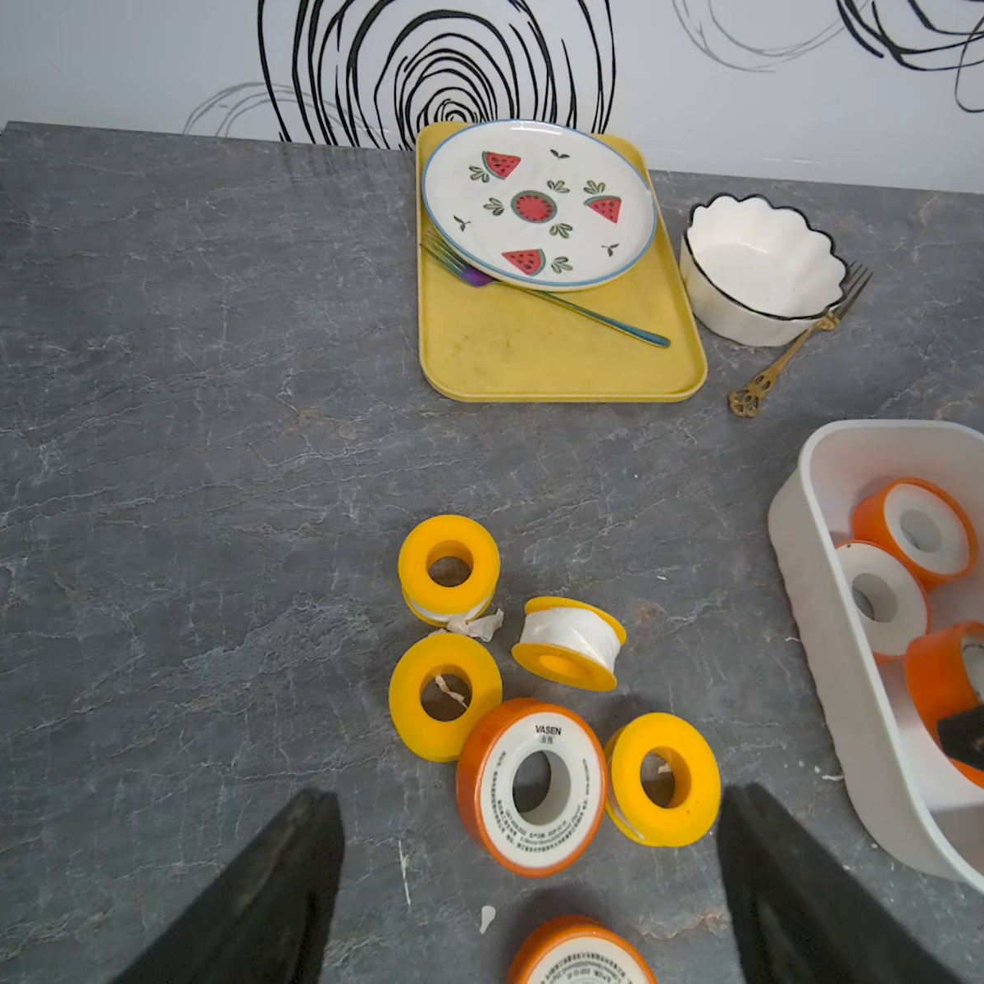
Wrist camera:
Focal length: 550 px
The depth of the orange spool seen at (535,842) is 25.5 cm.
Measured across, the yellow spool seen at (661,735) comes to 5.8 cm.
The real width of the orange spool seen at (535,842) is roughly 7.5 cm.
